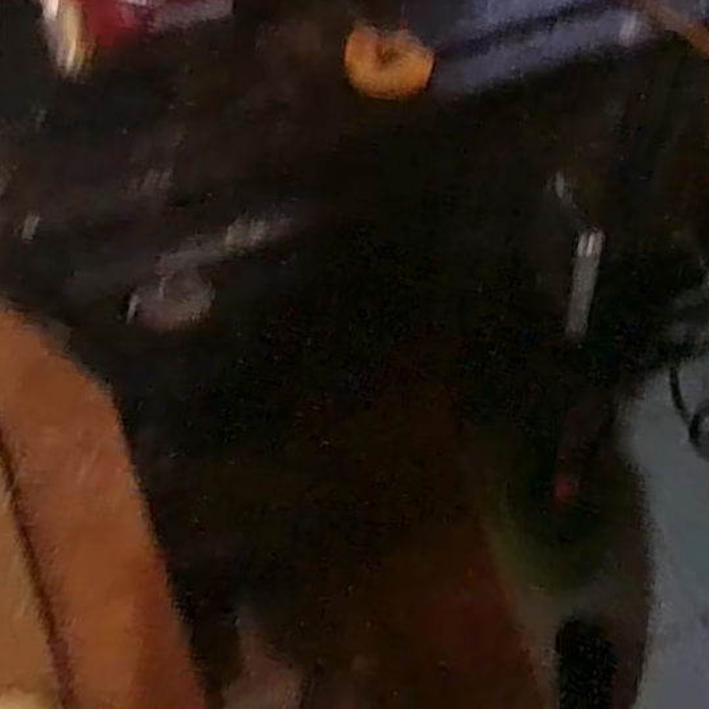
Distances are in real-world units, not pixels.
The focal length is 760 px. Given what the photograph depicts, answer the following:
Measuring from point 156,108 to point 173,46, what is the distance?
2.38 inches

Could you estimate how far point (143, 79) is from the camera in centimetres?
71.9

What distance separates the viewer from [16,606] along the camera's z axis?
857mm

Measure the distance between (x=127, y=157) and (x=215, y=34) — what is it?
0.145 meters

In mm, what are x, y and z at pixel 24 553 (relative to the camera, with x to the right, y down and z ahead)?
(-344, 205, 884)

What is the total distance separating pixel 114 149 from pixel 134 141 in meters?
0.020

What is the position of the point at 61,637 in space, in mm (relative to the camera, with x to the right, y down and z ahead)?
(-286, 276, 836)

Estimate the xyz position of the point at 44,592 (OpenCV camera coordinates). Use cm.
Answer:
(-31.5, 24.0, 86.6)

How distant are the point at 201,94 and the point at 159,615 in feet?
1.718

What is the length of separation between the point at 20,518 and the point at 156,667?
236 millimetres

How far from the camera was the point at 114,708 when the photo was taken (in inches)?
30.93

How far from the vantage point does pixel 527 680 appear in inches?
41.72

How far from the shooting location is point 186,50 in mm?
725

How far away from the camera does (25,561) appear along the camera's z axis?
880 millimetres

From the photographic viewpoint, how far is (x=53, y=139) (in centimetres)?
70.2

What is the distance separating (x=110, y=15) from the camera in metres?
0.682

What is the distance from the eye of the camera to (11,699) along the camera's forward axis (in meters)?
0.791
